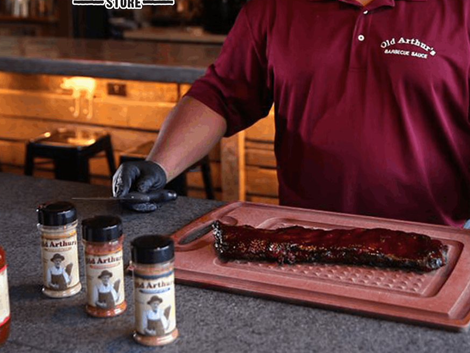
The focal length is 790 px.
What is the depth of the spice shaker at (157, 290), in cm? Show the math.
Edges: (153, 234), (156, 345)
Real size ≈ 17.3 cm
Size in the image = √((156 − 153)² + (345 − 234)²) = 111 px
Depth = focal length × real size ÷ size in the image = 790 × 17.3 ÷ 111 = 123.1 cm
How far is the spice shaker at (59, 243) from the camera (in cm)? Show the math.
Edges: (56, 201), (61, 297)
Real size ≈ 17.3 cm
Size in the image = √((61 − 56)² + (297 − 201)²) = 96 px
Depth = focal length × real size ÷ size in the image = 790 × 17.3 ÷ 96 = 142.4 cm
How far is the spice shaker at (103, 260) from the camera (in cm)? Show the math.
Edges: (101, 215), (107, 317)
Real size ≈ 17.2 cm
Size in the image = √((107 − 101)² + (317 − 215)²) = 102 px
Depth = focal length × real size ÷ size in the image = 790 × 17.2 ÷ 102 = 133.2 cm
